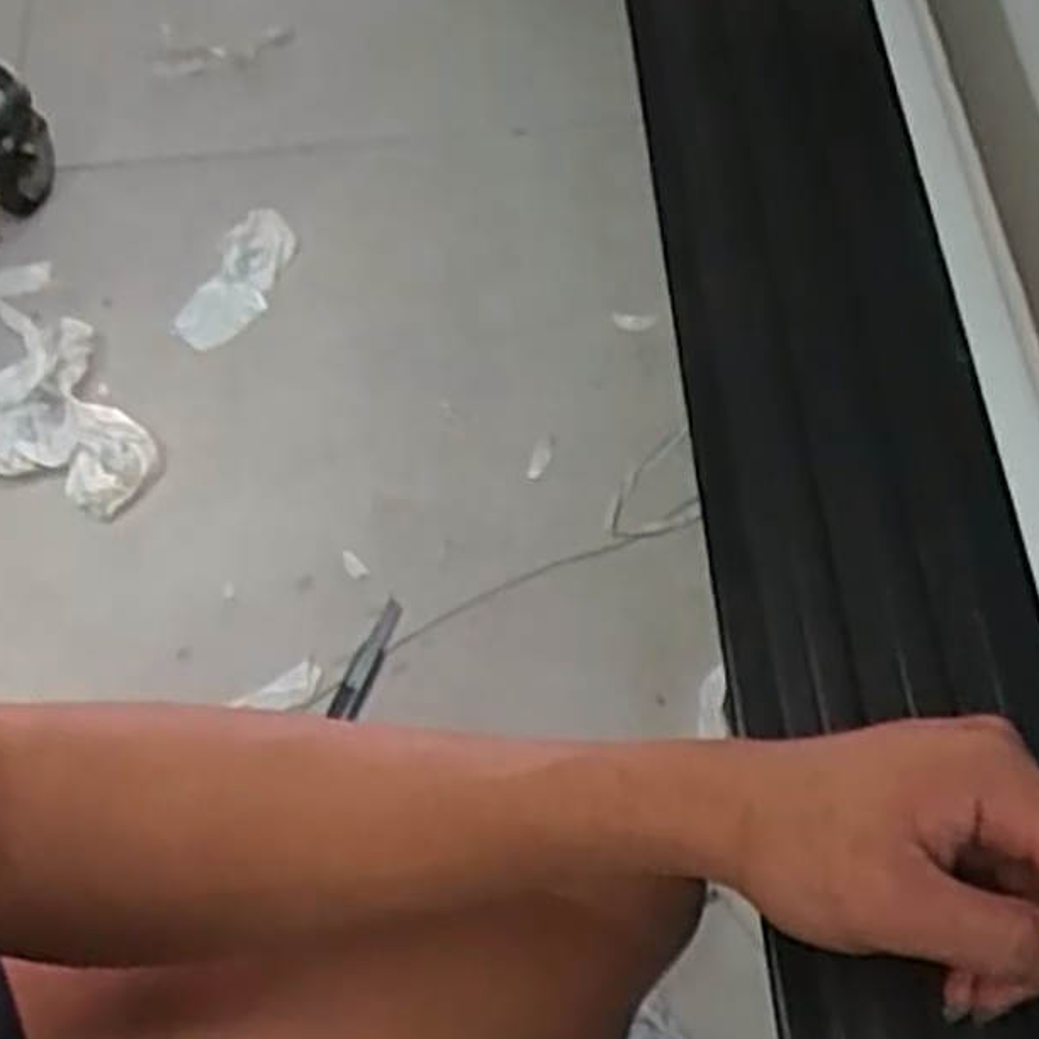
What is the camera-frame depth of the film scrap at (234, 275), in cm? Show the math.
Edges: (280, 215), (196, 351)
Physical span parallel to the image plane ≈ 13.6 cm
Span in pixels = √((280 - 196)² + (351 - 215)²) = 160 px
Focal length ≈ 1350 px
Distance = focal length × physical span / span in pixels = 1350 × 13.6 / 160 = 114.8 cm
